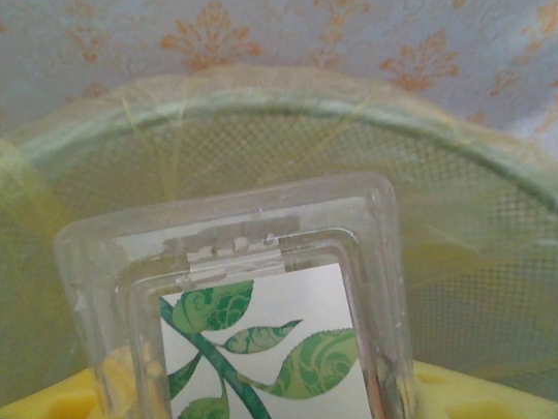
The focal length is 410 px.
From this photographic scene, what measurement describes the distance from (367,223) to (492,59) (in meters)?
0.275

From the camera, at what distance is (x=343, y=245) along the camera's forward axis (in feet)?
0.217

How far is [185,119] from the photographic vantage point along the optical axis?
136mm

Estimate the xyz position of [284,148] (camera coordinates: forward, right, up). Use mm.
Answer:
(160, 2, 24)

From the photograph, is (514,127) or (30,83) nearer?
(30,83)

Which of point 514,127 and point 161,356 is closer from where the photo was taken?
point 161,356

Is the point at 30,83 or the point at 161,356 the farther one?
the point at 30,83

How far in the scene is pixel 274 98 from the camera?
0.145 meters

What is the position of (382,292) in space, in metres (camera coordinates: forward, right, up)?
(0.065, 0.017, -0.013)

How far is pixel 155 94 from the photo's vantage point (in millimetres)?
131

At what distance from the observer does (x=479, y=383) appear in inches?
2.83

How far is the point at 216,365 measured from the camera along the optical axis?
0.201ft

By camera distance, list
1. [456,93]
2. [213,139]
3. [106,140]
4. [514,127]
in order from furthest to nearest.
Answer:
[514,127]
[456,93]
[213,139]
[106,140]

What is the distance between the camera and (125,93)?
0.128 m

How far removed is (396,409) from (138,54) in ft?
0.804

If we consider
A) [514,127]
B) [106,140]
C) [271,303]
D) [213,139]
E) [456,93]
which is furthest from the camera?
[514,127]

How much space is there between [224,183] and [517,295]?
0.428ft

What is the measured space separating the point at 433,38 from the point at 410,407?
255mm

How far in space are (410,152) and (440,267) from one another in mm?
61

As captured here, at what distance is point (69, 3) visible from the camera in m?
0.217

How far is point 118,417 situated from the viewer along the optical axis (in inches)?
2.44

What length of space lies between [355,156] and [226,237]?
0.107 m

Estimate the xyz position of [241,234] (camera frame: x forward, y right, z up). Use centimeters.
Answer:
(6.7, -0.6, -0.4)
